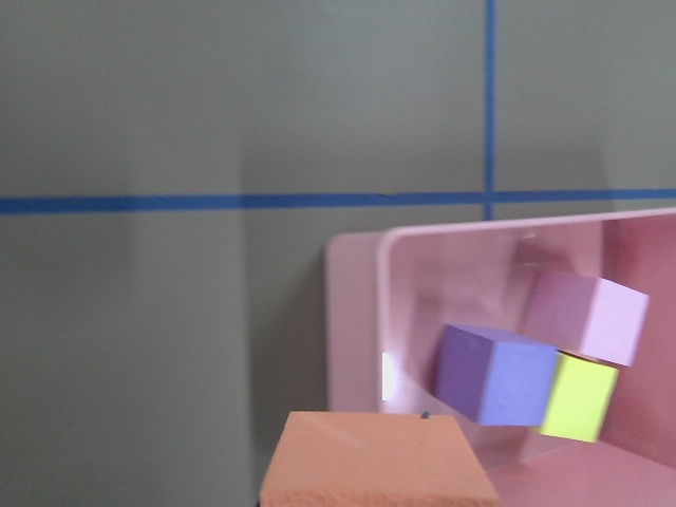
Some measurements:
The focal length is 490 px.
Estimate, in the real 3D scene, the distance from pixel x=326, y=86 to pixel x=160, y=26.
11.4 cm
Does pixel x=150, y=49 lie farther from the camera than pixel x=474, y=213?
Nope
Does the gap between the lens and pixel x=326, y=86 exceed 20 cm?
Yep
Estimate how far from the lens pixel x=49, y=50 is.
28.1 cm
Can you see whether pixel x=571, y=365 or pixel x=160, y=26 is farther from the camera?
Pixel x=571, y=365
